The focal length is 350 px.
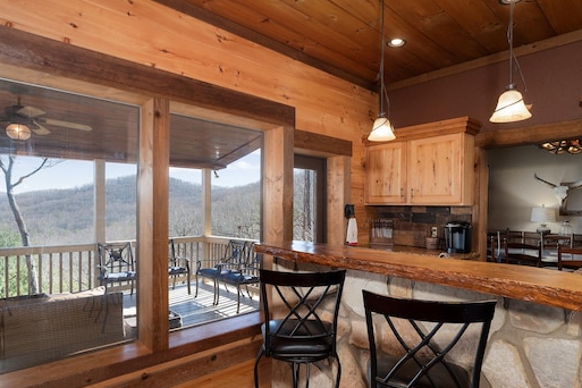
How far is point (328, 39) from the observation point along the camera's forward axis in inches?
136

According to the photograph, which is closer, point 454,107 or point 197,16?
point 197,16

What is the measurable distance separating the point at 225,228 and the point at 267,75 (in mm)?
1607

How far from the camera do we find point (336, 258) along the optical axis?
1.82m

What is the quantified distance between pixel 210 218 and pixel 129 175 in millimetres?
1015

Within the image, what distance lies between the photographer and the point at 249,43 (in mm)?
3246

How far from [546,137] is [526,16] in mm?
1138

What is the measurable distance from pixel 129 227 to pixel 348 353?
187cm

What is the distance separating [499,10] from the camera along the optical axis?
2.89 meters

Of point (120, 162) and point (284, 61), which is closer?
point (120, 162)

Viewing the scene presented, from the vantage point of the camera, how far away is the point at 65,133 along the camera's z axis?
241 cm

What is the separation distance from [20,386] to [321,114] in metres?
3.38

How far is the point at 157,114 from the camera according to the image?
2.64m

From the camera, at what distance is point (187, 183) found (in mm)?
3196

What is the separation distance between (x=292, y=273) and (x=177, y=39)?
7.03 ft

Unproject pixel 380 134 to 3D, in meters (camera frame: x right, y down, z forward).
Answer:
(0.72, -0.48, 2.80)

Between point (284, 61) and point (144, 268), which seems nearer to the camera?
point (144, 268)

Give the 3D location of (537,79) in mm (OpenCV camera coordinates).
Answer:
(2431, -1124, 3414)

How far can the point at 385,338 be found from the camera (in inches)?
69.7

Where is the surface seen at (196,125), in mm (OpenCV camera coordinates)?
(-856, -624, 3182)

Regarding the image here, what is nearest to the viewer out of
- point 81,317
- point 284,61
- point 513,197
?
point 81,317

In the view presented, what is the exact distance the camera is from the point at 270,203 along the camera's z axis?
3490 mm

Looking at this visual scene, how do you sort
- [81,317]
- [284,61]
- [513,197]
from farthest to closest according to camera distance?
[513,197], [284,61], [81,317]
